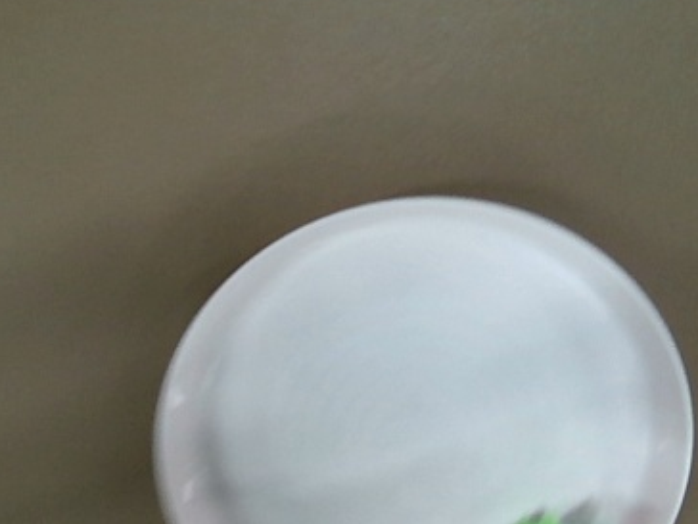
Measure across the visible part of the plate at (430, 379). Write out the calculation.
Actual size ≈ 18.6 cm
Opposite edges: (168, 373), (688, 467)
Size in pixels = √((688 − 168)² + (467 − 373)²) = 528 px
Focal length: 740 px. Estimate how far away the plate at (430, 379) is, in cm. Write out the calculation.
Depth = focal length × actual size ÷ size in pixels = 740 × 18.6 ÷ 528 = 26.1 cm
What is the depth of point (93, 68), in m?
0.237
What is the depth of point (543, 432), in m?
0.270
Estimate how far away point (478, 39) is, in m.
0.228
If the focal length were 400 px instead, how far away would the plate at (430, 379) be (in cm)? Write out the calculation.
Depth = focal length × actual size ÷ size in pixels = 400 × 18.6 ÷ 528 = 14.1 cm
